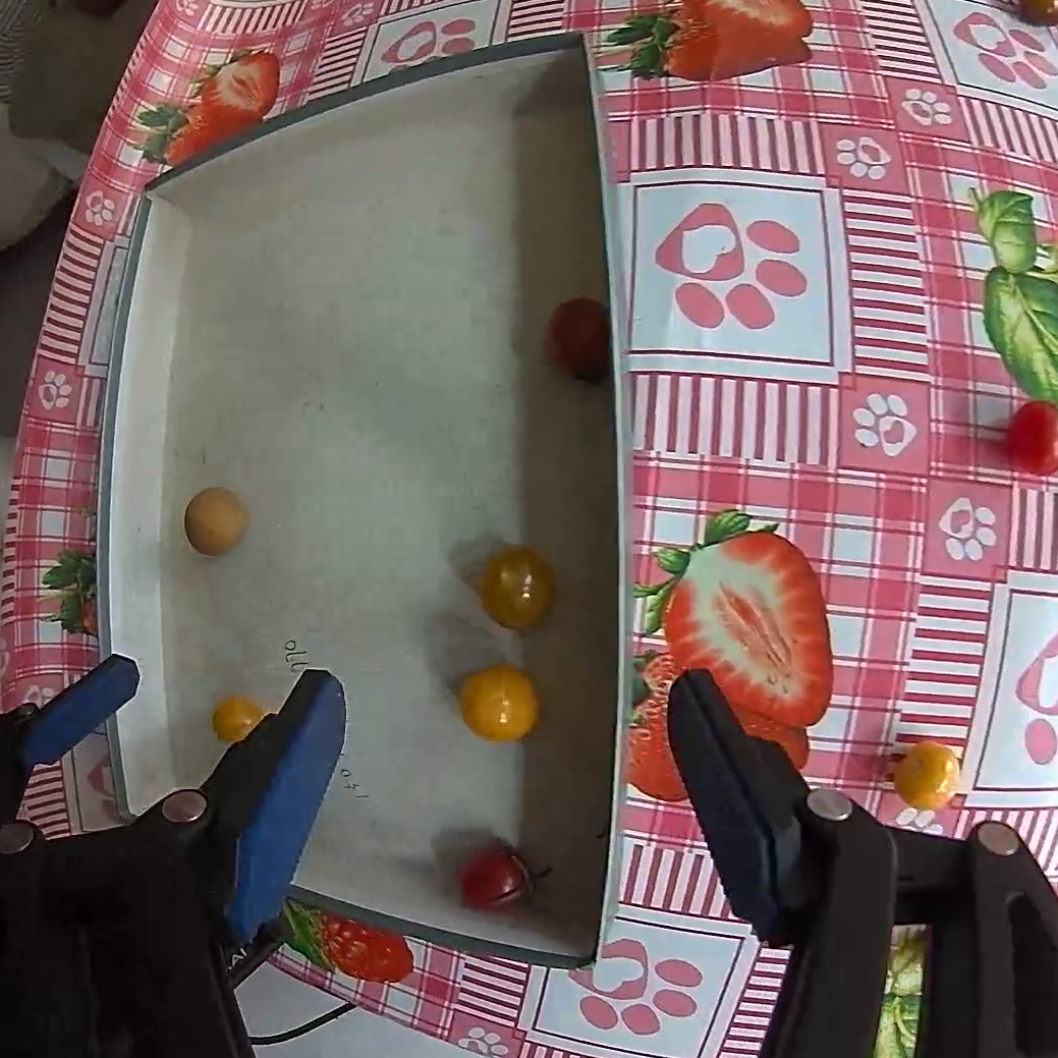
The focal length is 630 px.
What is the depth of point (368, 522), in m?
0.212
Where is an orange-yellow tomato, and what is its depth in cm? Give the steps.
Pixel: (497, 702)
Opposite edges: (463, 720), (536, 691)
Apparent size = √((536 − 463)² + (720 − 691)²) = 79 px
Actual size ≈ 2.3 cm
Depth = focal length × actual size / apparent size = 630 × 2.3 / 79 = 18.3 cm
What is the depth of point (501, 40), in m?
0.211
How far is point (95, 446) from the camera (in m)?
0.257
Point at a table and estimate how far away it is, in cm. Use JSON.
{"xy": [877, 318], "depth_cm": 16.0}
